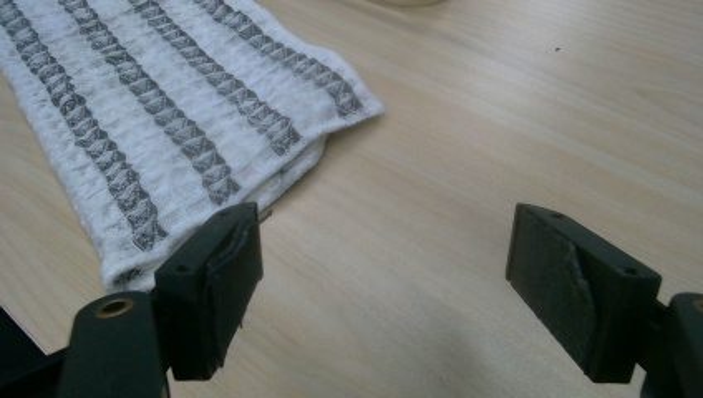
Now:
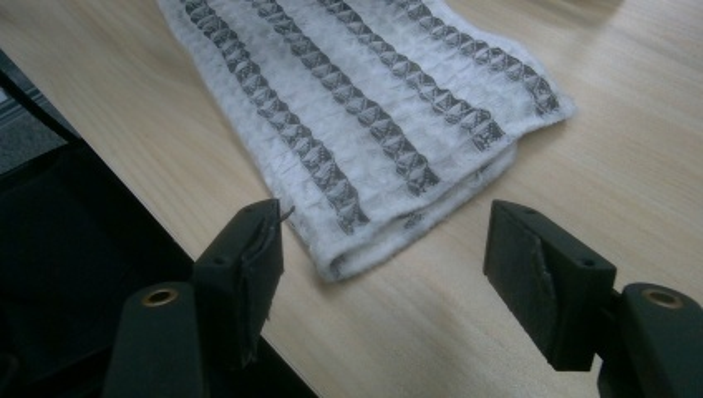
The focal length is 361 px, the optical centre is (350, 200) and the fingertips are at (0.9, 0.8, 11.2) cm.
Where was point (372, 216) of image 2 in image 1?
[171, 230]
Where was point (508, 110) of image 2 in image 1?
[306, 115]
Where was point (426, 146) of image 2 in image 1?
[235, 157]
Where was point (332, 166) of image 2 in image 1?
[136, 187]
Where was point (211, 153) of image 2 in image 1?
[28, 187]
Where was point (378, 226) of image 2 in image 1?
[173, 239]
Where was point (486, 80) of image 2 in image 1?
[297, 89]
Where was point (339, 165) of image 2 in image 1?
[143, 184]
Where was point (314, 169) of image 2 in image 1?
[119, 192]
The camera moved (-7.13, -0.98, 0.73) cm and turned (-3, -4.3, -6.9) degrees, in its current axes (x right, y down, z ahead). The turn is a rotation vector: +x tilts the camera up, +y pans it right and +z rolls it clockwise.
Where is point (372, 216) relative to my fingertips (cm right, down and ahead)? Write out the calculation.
In image 1: (171, 230)
Lens distortion: small
With the camera's turn undone = (171, 230) rotated by (3, 4.3, 6.9) degrees = (203, 191)
Disparity in x = 203 - 372 = -169 px
Pixels from centre = 203 - 350 = -147 px
Depth = (focal length · move right - pixels from centre · move ahead) / disparity = (361 · (-7.13) - (-147) · 0.73) / (-169) = (-2573.93 - (-107.31)) / (-169) = -2466.62 / (-169) = 14.6 cm
Right of the camera = (x - centre x) · depth / focal length = (372 - 350) · 14.6 / 361 = 0.9 cm
Down from the camera = (y - centre y) · depth / focal length = (216 - 200) · 14.6 / 361 = 0.6 cm
Offset = (right, down, depth) - fingertips = (0.9, 0.6, 14.6) - (0.9, 0.8, 11.2) = (0.0, -0.2, 3.4) cm
Between the fingers? no
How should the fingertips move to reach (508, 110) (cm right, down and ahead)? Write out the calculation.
In image 1: (306, 115)
Lens distortion: small
With the camera's turn undone = (306, 115) rotated by (3, 4.3, 6.9) degrees = (345, 92)
Disparity in x = 345 - 508 = -163 px
Pixels from centre = 345 - 350 = -5 px
Depth = (focal length · move right - pixels from centre · move ahead) / disparity = (361 · (-7.13) - (-5) · 0.73) / (-163) = (-2573.93 - (-3.65)) / (-163) = -2570.28 / (-163) = 15.8 cm
Right of the camera = (x - centre x) · depth / focal length = (508 - 350) · 15.8 / 361 = 6.9 cm
Down from the camera = (y - centre y) · depth / focal length = (110 - 200) · 15.8 / 361 = -3.9 cm
Offset = (right, down, depth) - fingertips = (6.9, -3.9, 15.8) - (0.9, 0.8, 11.2) = (6.0, -4.7, 4.6) cm
Between the fingers? no
